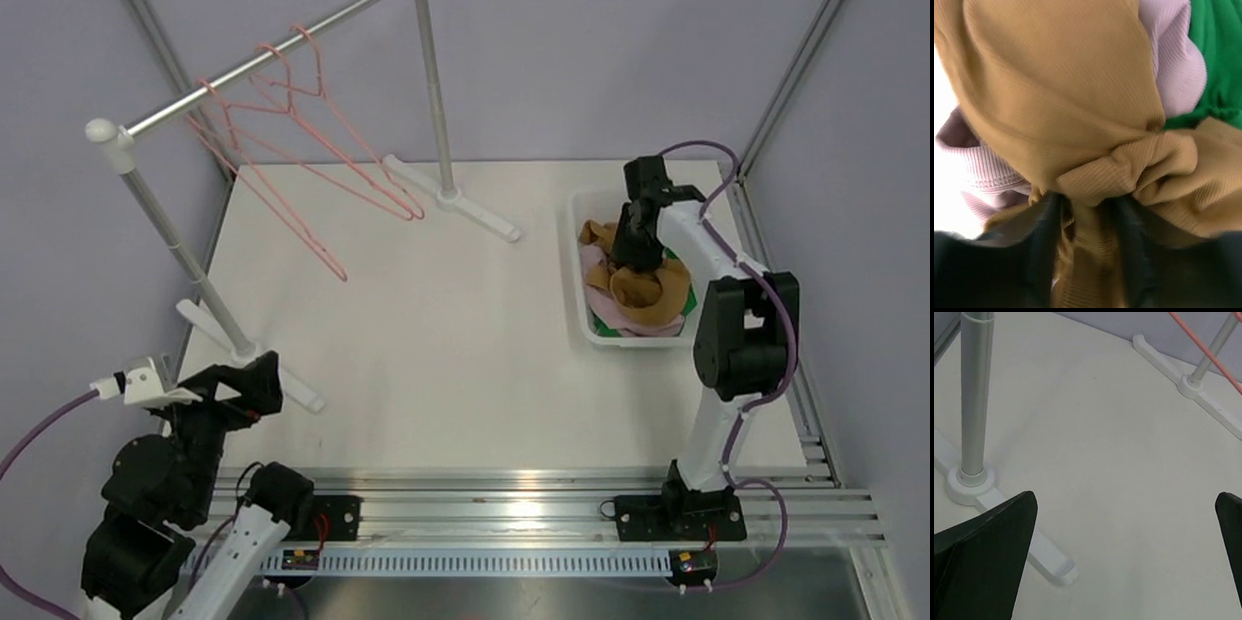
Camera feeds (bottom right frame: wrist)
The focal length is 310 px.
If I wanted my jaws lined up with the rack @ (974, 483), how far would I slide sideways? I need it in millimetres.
Left: 201 mm
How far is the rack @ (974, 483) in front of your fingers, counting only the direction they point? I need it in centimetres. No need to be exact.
15 cm
